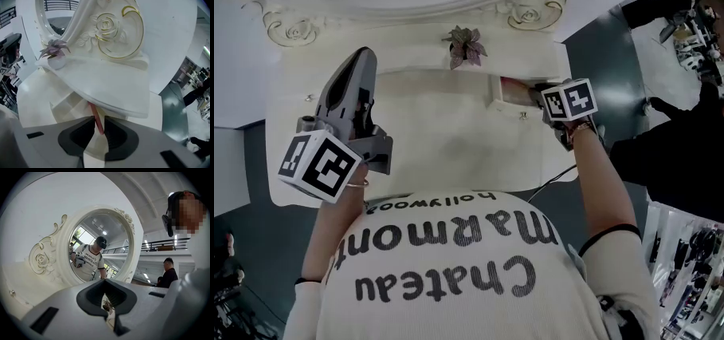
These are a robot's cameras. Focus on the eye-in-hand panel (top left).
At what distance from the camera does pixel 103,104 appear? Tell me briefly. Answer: 0.089 m or so.
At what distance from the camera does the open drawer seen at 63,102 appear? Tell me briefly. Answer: 0.119 m or so.
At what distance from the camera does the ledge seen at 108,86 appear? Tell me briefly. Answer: 0.113 m or so.
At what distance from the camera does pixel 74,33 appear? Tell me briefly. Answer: 0.147 m or so.
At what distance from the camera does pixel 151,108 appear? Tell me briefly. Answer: 0.173 m or so.
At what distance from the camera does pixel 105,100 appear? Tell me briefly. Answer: 0.092 m or so.
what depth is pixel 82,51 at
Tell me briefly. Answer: Somewhere near 0.189 m.
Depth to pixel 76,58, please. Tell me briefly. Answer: About 0.191 m from the camera.
